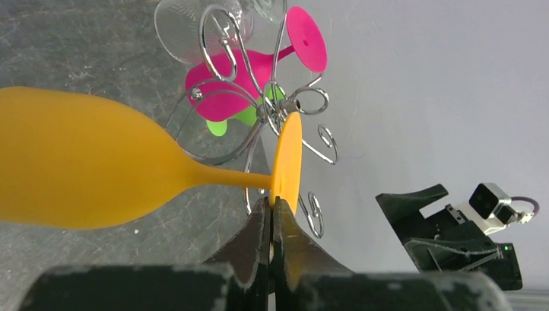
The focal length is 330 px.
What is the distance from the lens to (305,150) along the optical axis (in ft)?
3.055

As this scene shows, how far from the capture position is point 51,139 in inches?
6.32

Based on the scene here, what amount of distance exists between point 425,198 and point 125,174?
0.451 m

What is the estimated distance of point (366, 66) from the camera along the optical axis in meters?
0.806

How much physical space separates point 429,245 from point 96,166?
0.393 meters

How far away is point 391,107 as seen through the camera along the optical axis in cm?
80.5

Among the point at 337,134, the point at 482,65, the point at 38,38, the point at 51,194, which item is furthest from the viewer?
the point at 337,134

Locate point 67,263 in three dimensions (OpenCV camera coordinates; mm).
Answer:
(-271, 141, 427)

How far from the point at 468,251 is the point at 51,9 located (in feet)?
2.118

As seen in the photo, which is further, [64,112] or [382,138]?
[382,138]

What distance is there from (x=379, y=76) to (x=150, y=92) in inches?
20.65

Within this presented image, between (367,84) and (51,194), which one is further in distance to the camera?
(367,84)

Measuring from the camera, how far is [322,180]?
0.938 meters

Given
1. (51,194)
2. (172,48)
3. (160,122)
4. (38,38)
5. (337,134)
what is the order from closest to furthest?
1. (51,194)
2. (172,48)
3. (38,38)
4. (160,122)
5. (337,134)

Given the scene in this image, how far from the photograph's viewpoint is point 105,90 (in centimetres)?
51.5

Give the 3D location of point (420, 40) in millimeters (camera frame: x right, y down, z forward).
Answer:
(329, -259, 742)

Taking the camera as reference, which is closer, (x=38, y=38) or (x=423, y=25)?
(x=38, y=38)

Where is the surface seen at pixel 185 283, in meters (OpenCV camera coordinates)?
(-0.009, 0.013, 0.032)

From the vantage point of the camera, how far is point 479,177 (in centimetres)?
76.0

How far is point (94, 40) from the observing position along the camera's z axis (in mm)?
513

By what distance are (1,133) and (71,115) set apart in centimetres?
3.2

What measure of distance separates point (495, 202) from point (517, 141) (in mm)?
356

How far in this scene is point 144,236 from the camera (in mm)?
537
